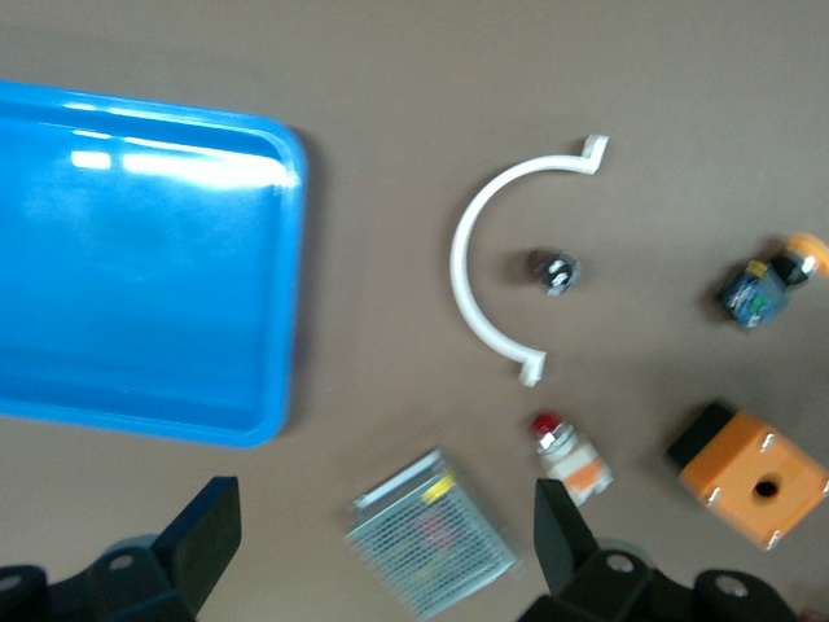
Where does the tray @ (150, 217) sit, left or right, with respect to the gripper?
Left
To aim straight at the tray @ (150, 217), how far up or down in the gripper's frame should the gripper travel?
Up by 12.2 centimeters
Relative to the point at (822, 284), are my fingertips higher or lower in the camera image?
Lower
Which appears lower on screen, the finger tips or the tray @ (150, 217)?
The finger tips
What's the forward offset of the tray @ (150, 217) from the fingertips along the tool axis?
25.7 centimeters
